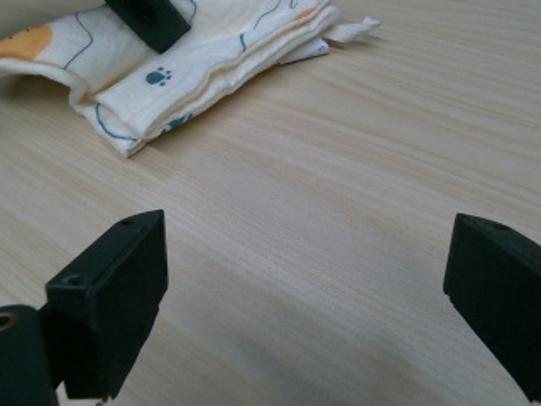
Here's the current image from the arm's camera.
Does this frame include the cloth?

Yes

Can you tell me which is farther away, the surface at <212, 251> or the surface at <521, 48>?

The surface at <521, 48>, I'd say.

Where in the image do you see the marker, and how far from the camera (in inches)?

I'd need a view that shows the marker, and this one doesn't.

